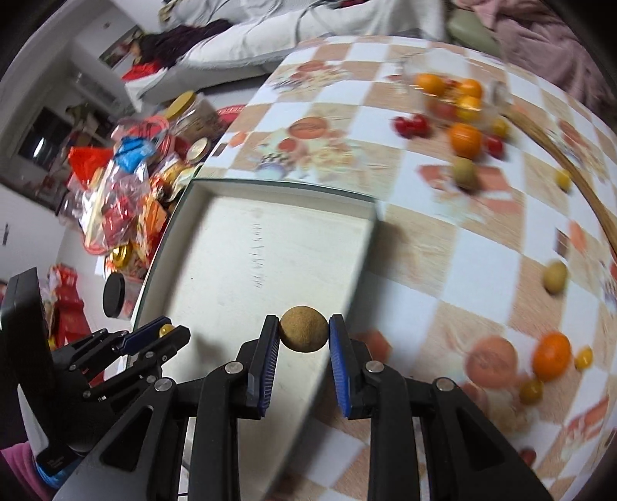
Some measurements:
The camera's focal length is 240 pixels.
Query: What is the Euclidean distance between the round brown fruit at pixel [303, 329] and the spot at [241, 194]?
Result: It comes to 17.8 centimeters.
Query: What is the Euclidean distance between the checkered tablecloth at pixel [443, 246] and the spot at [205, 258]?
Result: It comes to 22.9 centimeters.
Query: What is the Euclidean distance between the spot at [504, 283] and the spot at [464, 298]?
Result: It comes to 4.1 centimeters.
